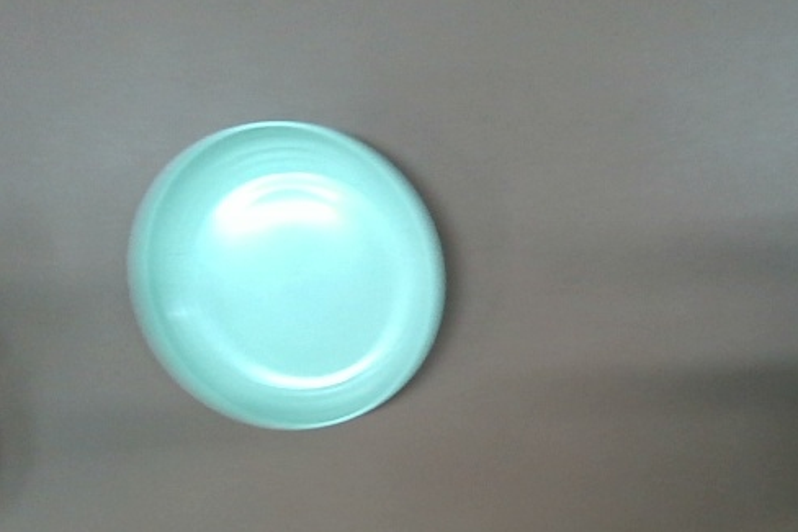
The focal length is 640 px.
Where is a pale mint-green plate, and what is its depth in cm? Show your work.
Location: (288, 280)
Edge pixels: (286, 123), (286, 428)
Apparent size = 428 - 123 = 305 px
Actual size ~ 19.9 cm
Depth = focal length * actual size / apparent size = 640 * 19.9 / 305 = 41.8 cm
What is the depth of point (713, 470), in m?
0.464
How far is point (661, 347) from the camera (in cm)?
44.2
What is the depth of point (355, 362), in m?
0.437
